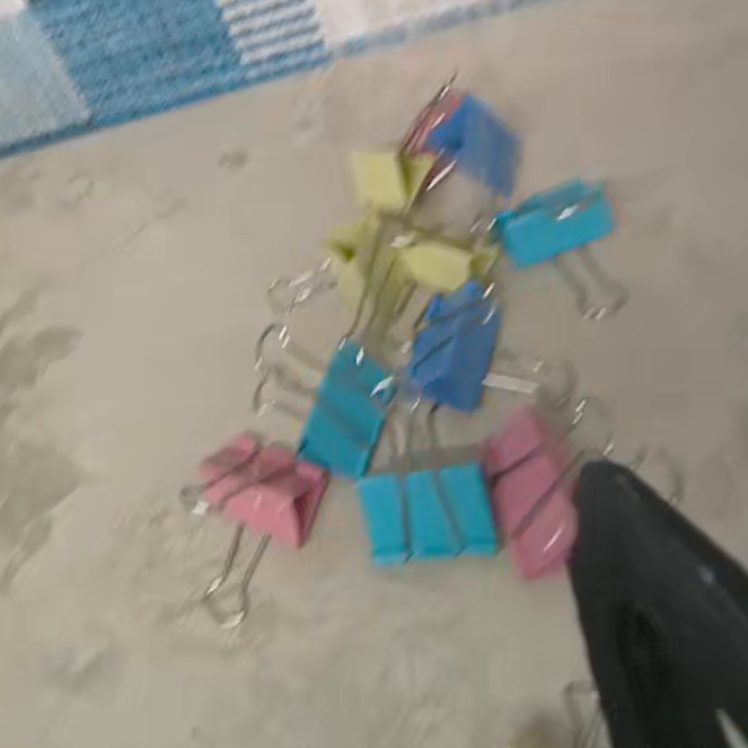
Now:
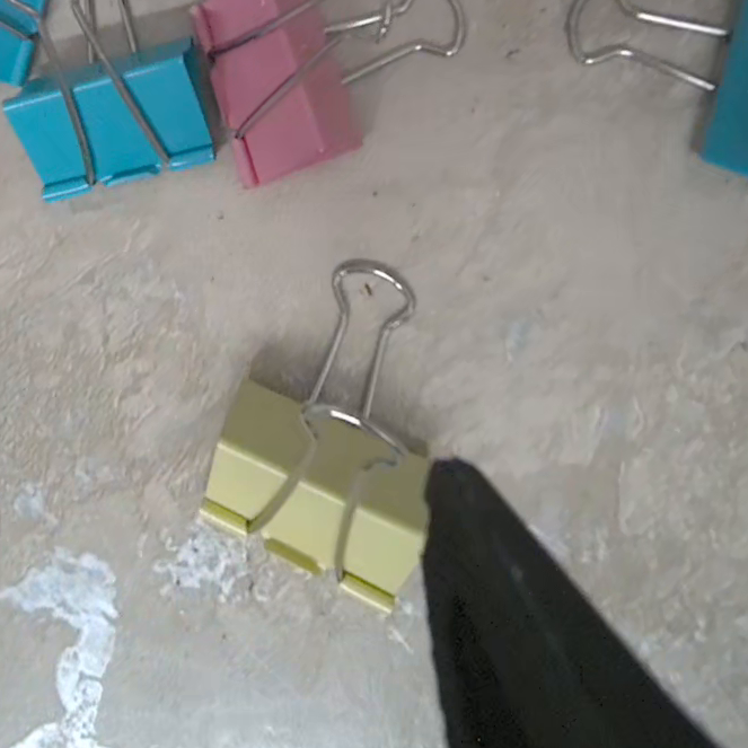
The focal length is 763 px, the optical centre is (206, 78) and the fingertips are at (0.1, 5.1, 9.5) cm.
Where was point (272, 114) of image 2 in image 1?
[539, 523]
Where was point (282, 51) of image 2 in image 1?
[544, 471]
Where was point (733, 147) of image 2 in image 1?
out of view
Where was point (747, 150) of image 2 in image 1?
out of view
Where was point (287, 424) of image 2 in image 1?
out of view
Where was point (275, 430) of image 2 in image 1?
out of view
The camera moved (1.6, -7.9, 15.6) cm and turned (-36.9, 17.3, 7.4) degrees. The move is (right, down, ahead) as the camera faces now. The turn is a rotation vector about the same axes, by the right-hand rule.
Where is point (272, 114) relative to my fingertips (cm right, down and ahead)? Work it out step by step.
Same point in image 1: (539, 523)
Lens distortion: small, but non-square pixels can throw off triangulation
Estimated depth ≈ 19.9 cm
Right of the camera = (x − centre x) × depth ÷ focal length = (272 − 206) × 19.9 ÷ 763 = 1.7 cm
Down from the camera = (y − centre y) × depth ÷ focal length = (114 − 78) × 19.9 ÷ 763 = 0.9 cm
Offset = (right, down, depth) − fingertips = (1.7, 0.9, 19.9) − (0.1, 5.1, 9.5) = (1.6, -4.2, 10.4) cm
Would closing now pinch that exact spot? no
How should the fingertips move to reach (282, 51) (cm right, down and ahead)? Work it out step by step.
Same point in image 1: (544, 471)
Lens distortion: small, but non-square pixels can throw off triangulation
Estimated depth ≈ 19.4 cm
Right of the camera = (x − centre x) × depth ÷ focal length = (282 − 206) × 19.4 ÷ 763 = 1.9 cm
Down from the camera = (y − centre y) × depth ÷ focal length = (51 − 78) × 19.4 ÷ 763 = -0.7 cm
Offset = (right, down, depth) − fingertips = (1.9, -0.7, 19.4) − (0.1, 5.1, 9.5) = (1.8, -5.8, 9.9) cm
Would closing now pinch that exact spot? no
